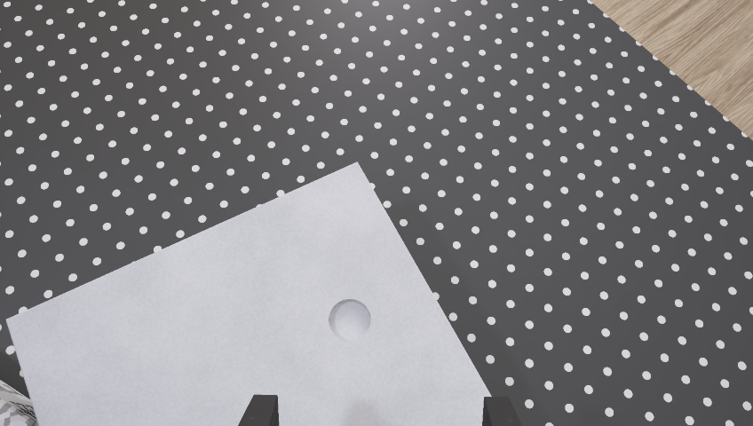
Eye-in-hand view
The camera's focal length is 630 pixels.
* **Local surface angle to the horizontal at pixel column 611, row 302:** 0°
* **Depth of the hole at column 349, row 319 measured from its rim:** 3 mm
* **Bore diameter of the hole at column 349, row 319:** 13 mm
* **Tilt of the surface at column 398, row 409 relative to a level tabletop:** 0°
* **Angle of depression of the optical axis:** 67°
